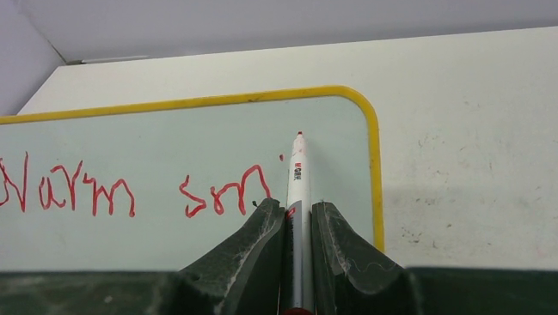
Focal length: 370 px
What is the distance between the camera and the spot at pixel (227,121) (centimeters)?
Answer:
24.2
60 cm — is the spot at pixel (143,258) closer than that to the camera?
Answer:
yes
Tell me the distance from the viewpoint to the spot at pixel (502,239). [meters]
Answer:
0.362
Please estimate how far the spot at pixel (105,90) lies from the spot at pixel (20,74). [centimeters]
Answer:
20.4
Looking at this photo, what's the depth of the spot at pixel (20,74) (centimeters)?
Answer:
79.3
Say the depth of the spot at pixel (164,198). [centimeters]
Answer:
26.7
